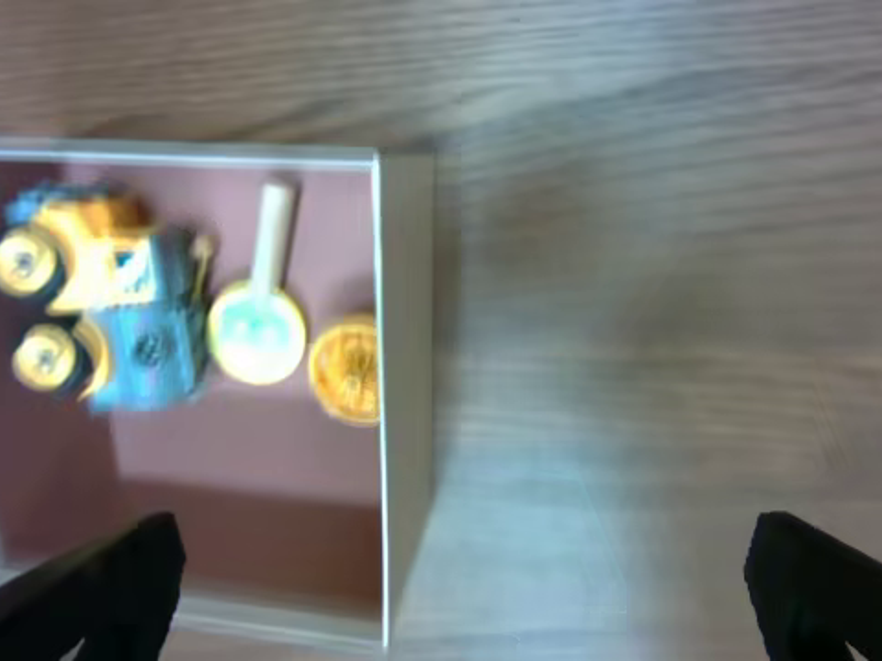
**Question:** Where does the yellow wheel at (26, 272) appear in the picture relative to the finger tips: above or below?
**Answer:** Above.

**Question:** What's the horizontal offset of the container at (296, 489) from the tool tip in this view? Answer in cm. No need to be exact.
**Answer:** Left by 9 cm.

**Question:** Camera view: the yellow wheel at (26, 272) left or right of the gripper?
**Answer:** Left.

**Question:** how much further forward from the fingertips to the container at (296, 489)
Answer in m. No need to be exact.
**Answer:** Approximately 0.19 m.

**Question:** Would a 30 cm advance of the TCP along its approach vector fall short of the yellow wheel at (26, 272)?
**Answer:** No.

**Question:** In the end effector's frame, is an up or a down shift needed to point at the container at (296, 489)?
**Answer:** Down.

